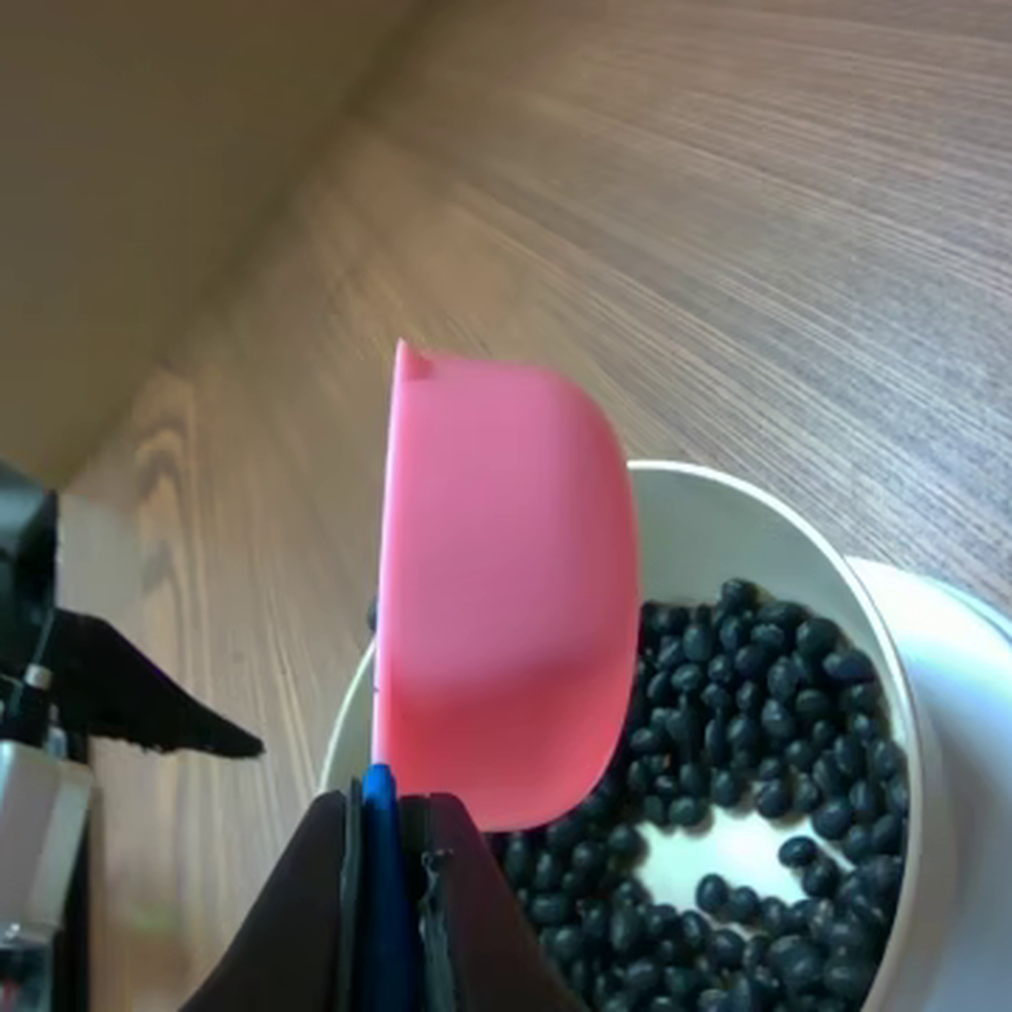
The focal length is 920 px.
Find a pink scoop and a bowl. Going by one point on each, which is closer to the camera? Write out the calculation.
Pink scoop: at (510, 543), depth ≈ 11.5 cm
Bowl: at (723, 532), depth ≈ 23.9 cm
Comparison: 11.5 < 23.9
Answer: pink scoop
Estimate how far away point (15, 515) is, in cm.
245.4
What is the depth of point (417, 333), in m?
0.560
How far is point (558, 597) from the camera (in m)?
0.115
